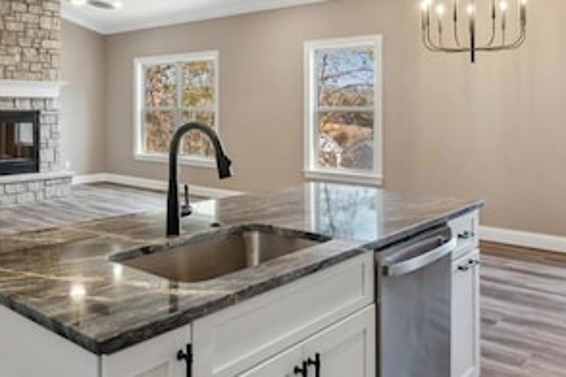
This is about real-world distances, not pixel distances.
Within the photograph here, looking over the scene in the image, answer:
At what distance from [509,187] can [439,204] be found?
337cm

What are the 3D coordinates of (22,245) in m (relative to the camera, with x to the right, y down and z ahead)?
(-0.87, 0.19, 1.80)

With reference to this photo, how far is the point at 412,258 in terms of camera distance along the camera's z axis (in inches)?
84.3

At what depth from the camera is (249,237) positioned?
2.25m

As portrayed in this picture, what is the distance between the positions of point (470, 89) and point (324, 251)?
455cm

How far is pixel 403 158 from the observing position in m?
6.37

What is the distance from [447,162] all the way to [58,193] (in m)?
5.37

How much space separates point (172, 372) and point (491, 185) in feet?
16.9

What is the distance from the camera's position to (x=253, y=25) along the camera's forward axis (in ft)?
24.5

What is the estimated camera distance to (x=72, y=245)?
1.83 meters

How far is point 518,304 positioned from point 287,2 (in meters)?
4.56

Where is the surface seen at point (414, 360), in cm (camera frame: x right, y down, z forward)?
(48, 63, 227)

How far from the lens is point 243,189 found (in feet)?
25.9

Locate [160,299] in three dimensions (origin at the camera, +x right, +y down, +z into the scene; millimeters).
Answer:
(-295, 257, 1340)

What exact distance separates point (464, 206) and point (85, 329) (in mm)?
2014

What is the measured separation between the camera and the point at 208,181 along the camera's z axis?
8424mm

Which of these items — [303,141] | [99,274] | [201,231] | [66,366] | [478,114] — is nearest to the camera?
[66,366]

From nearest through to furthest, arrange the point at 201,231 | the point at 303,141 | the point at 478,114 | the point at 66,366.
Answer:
the point at 66,366
the point at 201,231
the point at 478,114
the point at 303,141

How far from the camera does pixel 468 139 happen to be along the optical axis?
5.94 meters

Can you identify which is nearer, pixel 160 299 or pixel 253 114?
pixel 160 299

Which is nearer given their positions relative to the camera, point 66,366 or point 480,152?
point 66,366

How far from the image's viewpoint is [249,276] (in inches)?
61.2

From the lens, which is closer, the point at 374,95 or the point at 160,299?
the point at 160,299
